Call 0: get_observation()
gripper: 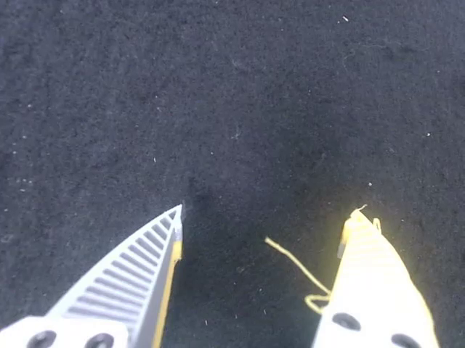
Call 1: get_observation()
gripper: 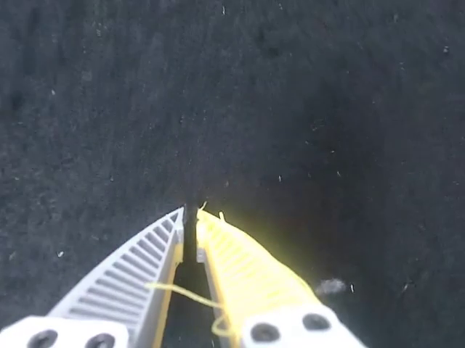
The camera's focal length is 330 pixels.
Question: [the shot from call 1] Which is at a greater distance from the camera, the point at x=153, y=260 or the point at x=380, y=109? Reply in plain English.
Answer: The more distant is the point at x=380, y=109.

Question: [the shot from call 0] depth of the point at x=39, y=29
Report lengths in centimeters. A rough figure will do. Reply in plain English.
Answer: Roughly 15 centimetres from the viewpoint.

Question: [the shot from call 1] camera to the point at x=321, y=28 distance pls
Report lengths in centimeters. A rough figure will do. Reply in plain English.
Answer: Estimated at 16 centimetres.

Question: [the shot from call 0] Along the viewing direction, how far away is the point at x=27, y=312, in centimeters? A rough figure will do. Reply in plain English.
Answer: Estimated at 13 centimetres.

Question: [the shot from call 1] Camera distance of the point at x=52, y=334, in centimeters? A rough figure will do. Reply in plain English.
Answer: Its depth is about 7 centimetres.

